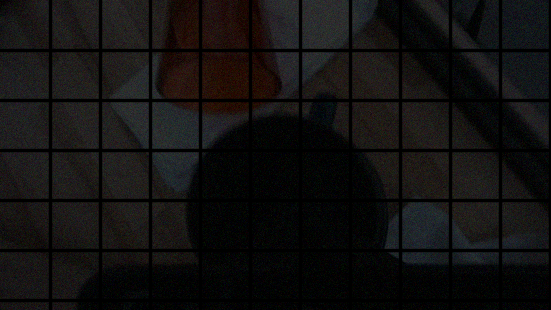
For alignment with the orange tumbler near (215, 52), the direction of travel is left.
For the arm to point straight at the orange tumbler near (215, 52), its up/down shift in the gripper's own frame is 56 mm up.
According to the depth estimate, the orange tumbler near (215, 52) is 169 mm from the camera.
